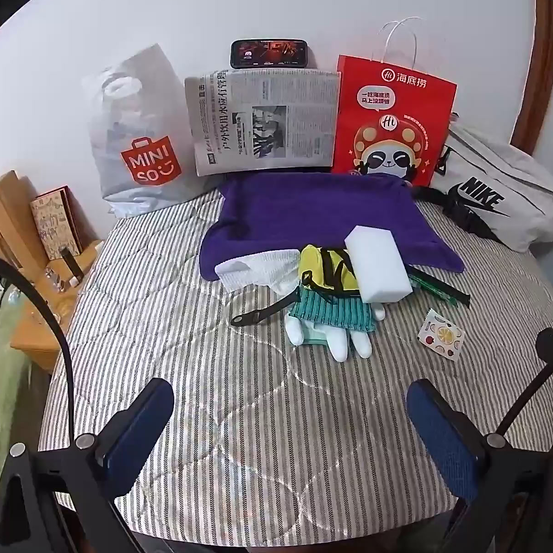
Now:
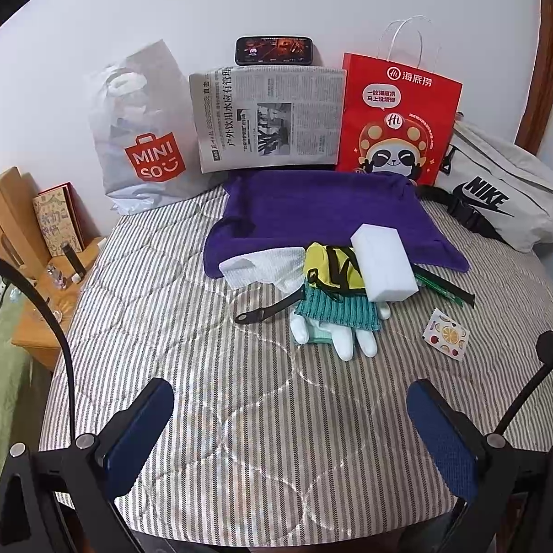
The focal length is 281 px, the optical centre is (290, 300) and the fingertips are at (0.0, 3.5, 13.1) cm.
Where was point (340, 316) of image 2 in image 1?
[334, 318]
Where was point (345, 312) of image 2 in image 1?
[340, 314]
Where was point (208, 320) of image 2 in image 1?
[204, 323]
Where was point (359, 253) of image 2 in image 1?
[353, 255]
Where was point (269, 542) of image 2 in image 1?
[265, 542]
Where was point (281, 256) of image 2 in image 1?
[276, 258]
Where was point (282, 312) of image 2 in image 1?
[277, 314]
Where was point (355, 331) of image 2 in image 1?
[349, 333]
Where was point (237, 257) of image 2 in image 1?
[233, 259]
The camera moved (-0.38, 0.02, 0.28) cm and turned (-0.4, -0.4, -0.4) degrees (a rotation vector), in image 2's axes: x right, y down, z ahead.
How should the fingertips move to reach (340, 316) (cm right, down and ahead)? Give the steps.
Match in image 1: (334, 318)
Lens distortion: small
Corrected for the turn = (334, 318) rotated by (0.4, 0.4, 0.4) degrees = (336, 316)
Parallax in x = 336 − 340 = -4 px, too small to triangulate
Depth by eye ≈ 29.2 cm
Right of the camera = (x − centre x) × depth ÷ focal length = (340 − 290) × 29.2 ÷ 281 = 5.2 cm
Down from the camera = (y − centre y) × depth ÷ focal length = (316 − 300) × 29.2 ÷ 281 = 1.7 cm
From the fingertips = (right, down, depth) − fingertips = (5.2, 1.7, 29.2) − (0.0, 3.5, 13.1) = (5.2, -1.8, 16.1) cm
Between the fingers? no
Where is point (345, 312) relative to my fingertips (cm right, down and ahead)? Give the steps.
Match in image 1: (340, 314)
Lens distortion: small
Corrected for the turn = (340, 314) rotated by (0.4, 0.4, 0.4) degrees = (342, 312)
Parallax in x = 342 − 345 = -3 px, too small to triangulate
Depth by eye ≈ 29.5 cm
Right of the camera = (x − centre x) × depth ÷ focal length = (345 − 290) × 29.5 ÷ 281 = 5.8 cm
Down from the camera = (y − centre y) × depth ÷ focal length = (312 − 300) × 29.5 ÷ 281 = 1.3 cm
From the fingertips = (right, down, depth) − fingertips = (5.8, 1.3, 29.5) − (0.0, 3.5, 13.1) = (5.8, -2.2, 16.4) cm
Between the fingers? no
